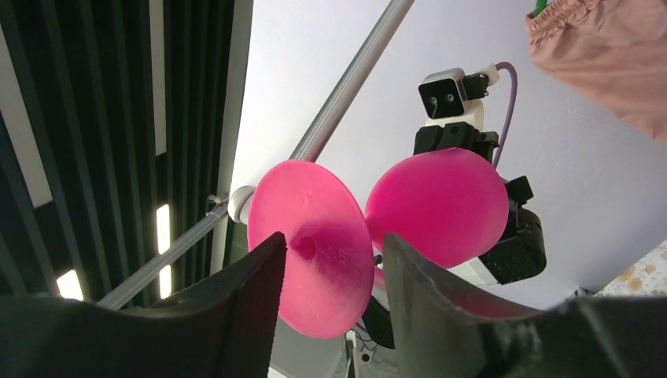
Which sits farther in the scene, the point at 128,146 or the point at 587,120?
the point at 128,146

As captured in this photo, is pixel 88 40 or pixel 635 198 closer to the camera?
pixel 635 198

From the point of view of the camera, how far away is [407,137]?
741mm

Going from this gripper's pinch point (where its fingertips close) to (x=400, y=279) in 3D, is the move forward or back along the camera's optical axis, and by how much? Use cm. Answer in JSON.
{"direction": "back", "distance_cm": 4.4}

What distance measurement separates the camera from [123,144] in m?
1.98

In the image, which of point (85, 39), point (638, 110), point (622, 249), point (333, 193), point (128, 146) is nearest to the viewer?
point (333, 193)

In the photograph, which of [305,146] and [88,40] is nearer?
[305,146]

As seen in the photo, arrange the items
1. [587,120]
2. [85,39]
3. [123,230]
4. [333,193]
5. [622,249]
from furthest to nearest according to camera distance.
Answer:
1. [123,230]
2. [85,39]
3. [622,249]
4. [587,120]
5. [333,193]

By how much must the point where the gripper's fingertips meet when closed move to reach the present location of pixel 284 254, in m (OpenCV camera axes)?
(-0.020, 0.006, -0.014)

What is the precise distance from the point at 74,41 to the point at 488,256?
1.87 m

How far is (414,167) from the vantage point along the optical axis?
227 mm

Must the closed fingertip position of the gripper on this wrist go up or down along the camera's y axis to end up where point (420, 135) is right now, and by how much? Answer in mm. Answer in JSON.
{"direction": "up", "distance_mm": 76}

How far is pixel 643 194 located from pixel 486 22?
1.377ft

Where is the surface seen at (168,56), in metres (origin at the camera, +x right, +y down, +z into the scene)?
(-0.976, -0.793, 1.961)

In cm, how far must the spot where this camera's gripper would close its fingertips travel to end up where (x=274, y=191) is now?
3.4

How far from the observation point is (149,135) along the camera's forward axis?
6.894ft

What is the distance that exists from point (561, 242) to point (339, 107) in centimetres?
66.3

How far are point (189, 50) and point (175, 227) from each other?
1449 millimetres

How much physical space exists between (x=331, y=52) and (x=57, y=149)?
5.305 feet

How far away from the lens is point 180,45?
2000 mm

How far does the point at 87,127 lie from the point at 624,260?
2.18 metres

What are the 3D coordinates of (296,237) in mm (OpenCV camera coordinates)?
(-18, 20, 150)

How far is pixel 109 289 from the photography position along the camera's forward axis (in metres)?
2.43

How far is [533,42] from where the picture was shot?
1.604ft

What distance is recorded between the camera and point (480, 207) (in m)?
0.22

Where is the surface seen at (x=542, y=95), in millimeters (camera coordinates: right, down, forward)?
(363, -172, 596)

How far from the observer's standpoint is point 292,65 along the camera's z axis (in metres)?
0.78
